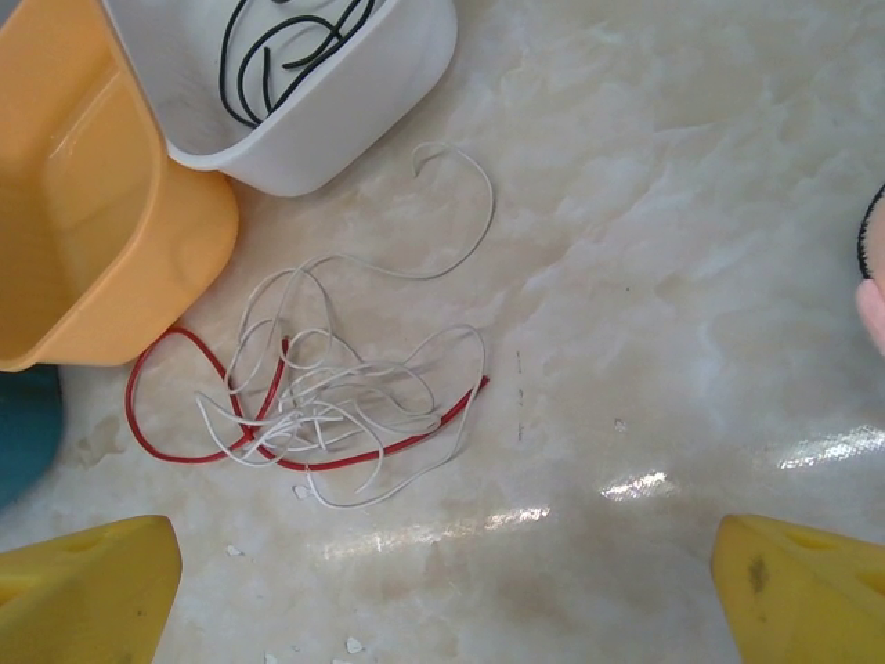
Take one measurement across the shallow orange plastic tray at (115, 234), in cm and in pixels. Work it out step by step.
True size ≈ 17.2 cm
Edges: (118, 44), (118, 363)
Size in pixels = 363 - 44 = 319 px
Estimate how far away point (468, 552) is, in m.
0.23
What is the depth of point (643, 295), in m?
0.22
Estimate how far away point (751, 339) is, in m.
0.20
